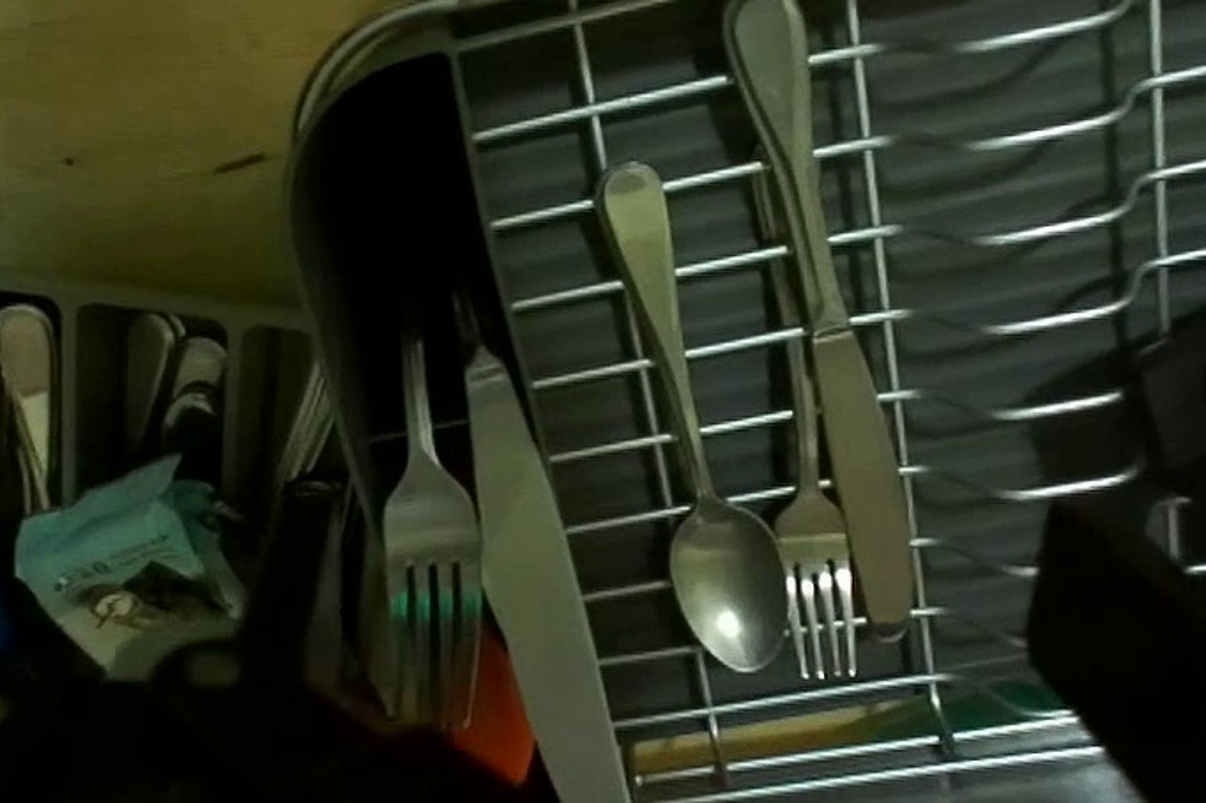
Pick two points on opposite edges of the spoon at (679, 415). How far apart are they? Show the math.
Real size ≈ 19.1 cm
Endpoints: (609, 174), (754, 668)
Size in pixels = √((754 - 609)² + (668 - 174)²) = 515 px
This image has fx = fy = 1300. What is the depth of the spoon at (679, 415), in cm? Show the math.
Distance from the camera = focal length × real size / size in pixels = 1300 × 19.1 / 515 = 48.2 cm
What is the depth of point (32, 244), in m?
0.51
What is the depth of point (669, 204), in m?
0.44
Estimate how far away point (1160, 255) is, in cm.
43.3
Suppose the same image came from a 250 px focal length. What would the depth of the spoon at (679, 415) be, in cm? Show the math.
Distance from the camera = focal length × real size / size in pixels = 250 × 19.1 / 515 = 9.3 cm
